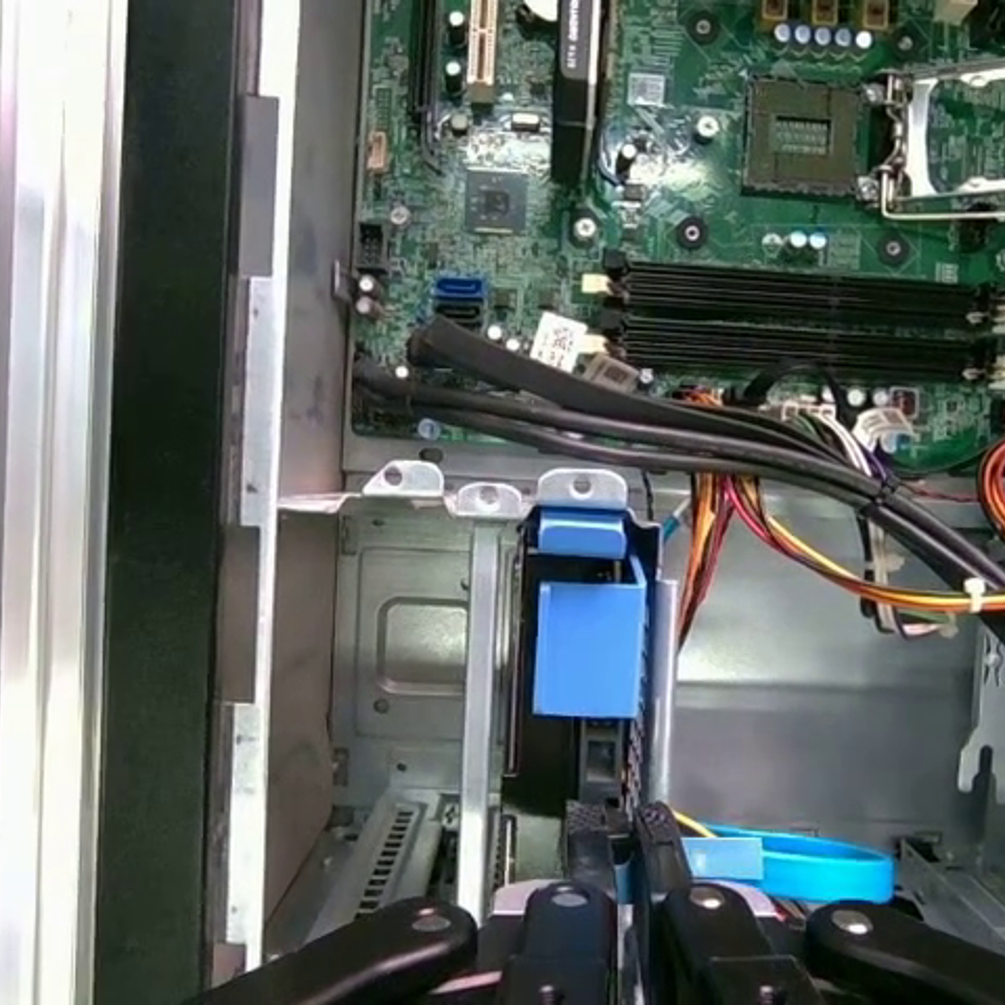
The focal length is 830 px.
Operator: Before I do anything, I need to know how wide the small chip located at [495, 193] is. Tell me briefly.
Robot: The physical width of the small chip located at [495, 193] comes out to 22 millimetres.
